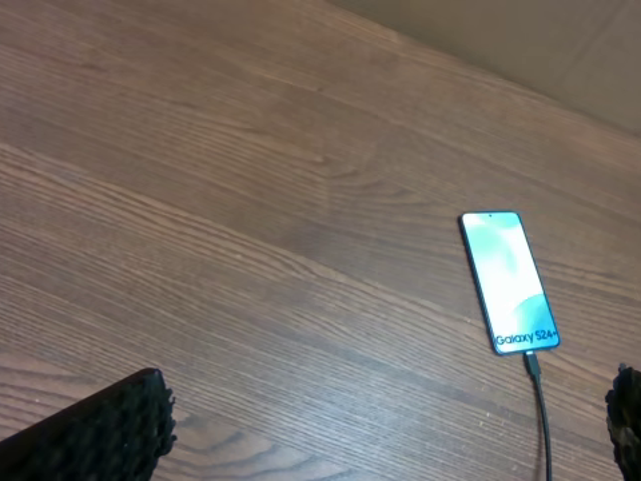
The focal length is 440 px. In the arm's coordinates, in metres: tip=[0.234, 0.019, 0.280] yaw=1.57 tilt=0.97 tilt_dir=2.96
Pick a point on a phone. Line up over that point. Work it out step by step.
Phone: pixel (513, 298)
Spot straight below the gripper: (279, 448)
Gap right in the image ≈ 0.221 m
Gap up in the image ≈ 0.146 m
Image right, in the arm's axes = (cos(yaw), sin(yaw)) = (cos(1.57), sin(1.57)) = (0.001, 1.000)
Image up, in the arm's axes = (-sin(yaw), cos(yaw)) = (-1.000, 0.001)
Move = gap right * image right + gap up * image up = 0.221 * (0.001, 1.000) + 0.146 * (-1.000, 0.001) = (-0.146, 0.221) m
Target = tip + move = (0.234, 0.019) + (-0.146, 0.221) = (0.088, 0.240) m
Length of the move = sqrt((-0.146)^2 + 0.221^2) = 0.265 m
Already lined up (within 0.02 m)? 0.265 >= 0.02, so no
